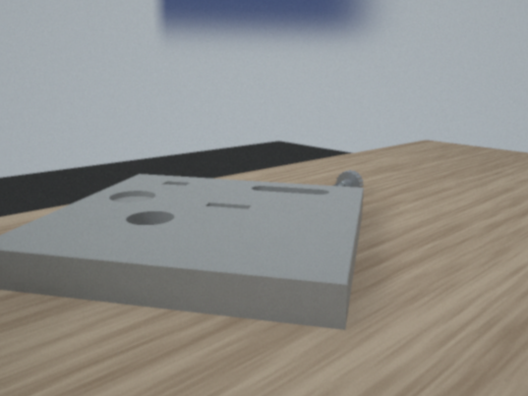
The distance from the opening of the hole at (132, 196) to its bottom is 0.4 centimeters.
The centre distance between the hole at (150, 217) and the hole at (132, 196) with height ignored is 5.7 centimeters.
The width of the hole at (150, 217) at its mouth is 2.9 centimeters.
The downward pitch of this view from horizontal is 15°.
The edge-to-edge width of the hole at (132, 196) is 3.2 centimeters.
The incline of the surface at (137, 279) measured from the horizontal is 90°.
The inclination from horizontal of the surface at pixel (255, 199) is 0°.
